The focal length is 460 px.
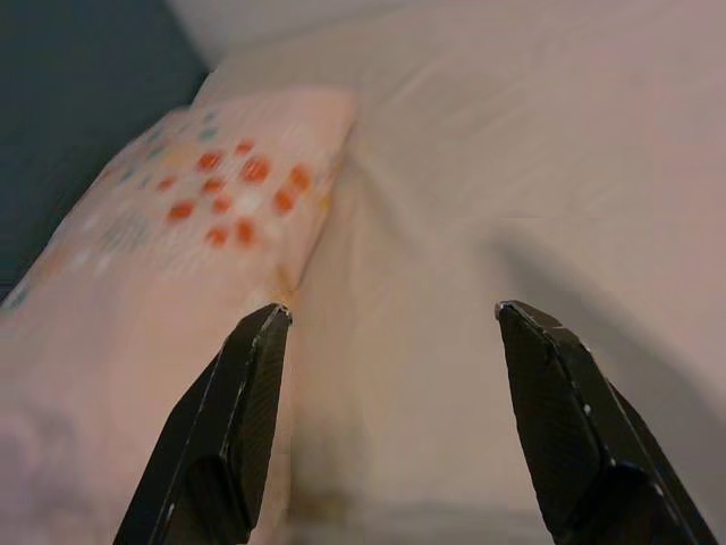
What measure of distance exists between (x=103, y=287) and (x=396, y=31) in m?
0.676

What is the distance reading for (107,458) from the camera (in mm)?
392

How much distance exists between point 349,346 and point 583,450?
441 mm

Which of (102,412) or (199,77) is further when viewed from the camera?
(199,77)

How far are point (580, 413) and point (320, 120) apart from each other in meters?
0.624

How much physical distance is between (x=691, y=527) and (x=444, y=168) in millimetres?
586

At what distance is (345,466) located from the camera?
444mm

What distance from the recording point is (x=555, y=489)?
0.079 m

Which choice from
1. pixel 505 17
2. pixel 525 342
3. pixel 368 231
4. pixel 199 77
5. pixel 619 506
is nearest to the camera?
pixel 619 506

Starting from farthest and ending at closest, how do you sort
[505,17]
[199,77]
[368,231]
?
1. [199,77]
2. [505,17]
3. [368,231]

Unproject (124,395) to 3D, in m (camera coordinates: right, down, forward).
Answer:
(-0.215, 0.109, 0.409)

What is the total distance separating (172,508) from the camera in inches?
2.46

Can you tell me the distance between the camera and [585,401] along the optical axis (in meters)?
0.075

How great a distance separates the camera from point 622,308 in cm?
44.3

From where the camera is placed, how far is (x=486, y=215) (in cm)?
55.3

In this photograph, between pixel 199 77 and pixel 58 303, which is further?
pixel 199 77

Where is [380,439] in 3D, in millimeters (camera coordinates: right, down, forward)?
(12, 161, 446)

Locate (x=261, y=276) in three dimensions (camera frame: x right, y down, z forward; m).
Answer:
(-0.112, 0.005, 0.491)

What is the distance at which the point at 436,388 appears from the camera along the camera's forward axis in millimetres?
455

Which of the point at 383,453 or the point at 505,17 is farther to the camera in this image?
the point at 505,17

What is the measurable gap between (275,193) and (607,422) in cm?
50.2

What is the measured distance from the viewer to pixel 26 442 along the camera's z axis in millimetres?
417
